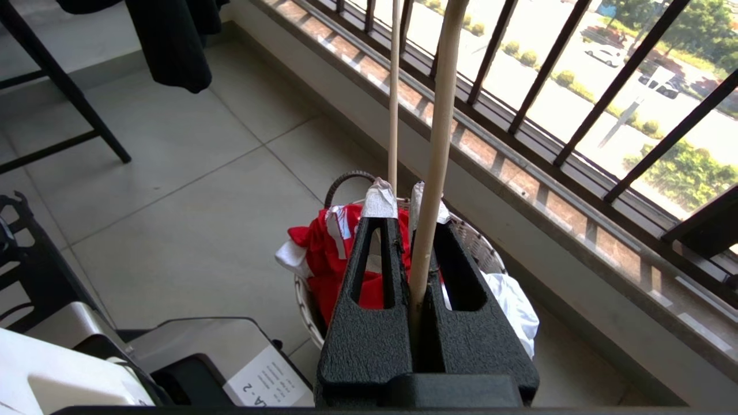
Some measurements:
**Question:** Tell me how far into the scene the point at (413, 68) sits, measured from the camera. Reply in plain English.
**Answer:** About 985 mm.

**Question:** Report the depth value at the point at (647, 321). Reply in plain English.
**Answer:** Looks like 748 mm.

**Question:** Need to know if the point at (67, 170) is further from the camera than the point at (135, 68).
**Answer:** no

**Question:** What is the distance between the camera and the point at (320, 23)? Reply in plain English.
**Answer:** About 1150 mm from the camera.

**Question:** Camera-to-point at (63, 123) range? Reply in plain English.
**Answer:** The depth is 1212 mm.

